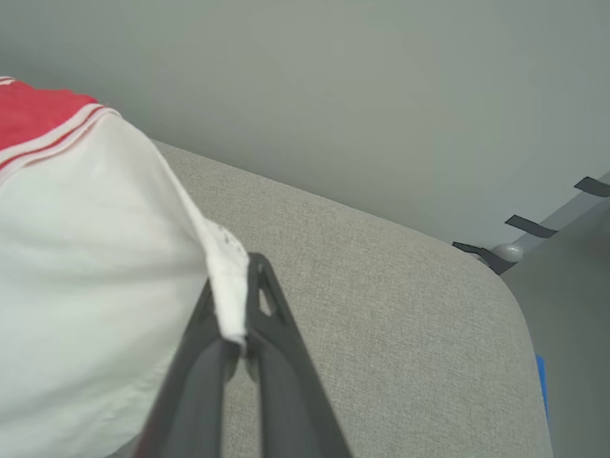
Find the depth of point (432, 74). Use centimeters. 47.1 cm
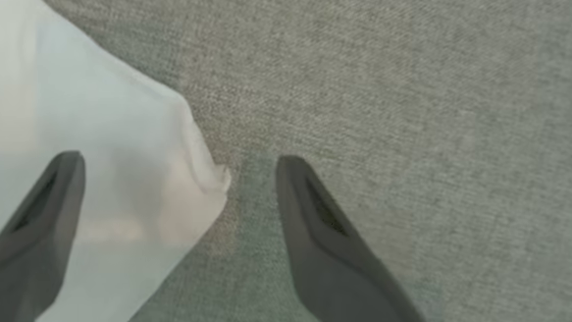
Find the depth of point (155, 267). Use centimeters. 12.6 cm
